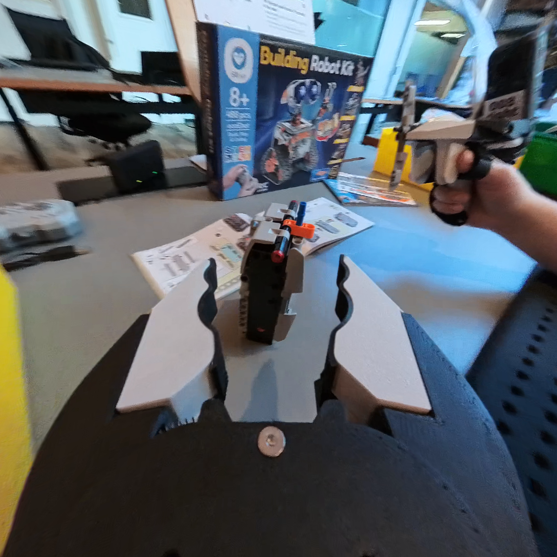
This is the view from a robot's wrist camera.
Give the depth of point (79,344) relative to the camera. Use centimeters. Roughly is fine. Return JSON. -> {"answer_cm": 20}
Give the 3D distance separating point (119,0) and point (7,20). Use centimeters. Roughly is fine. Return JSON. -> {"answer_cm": 121}
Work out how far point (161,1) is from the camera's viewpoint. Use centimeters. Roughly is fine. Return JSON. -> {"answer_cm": 309}
